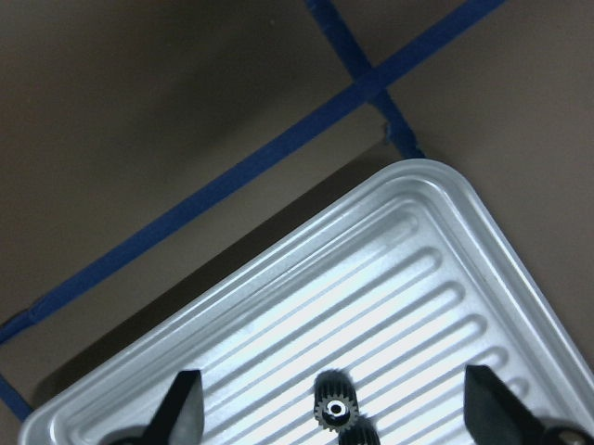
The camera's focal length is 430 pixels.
<question>Describe the move, relative to the hand, that would put the fingertips at the tiny gear at (335, 405). Reply in plain English.</question>
<answer>To get to the tiny gear at (335, 405): 6 mm to the right, 39 mm down and 50 mm forward.</answer>
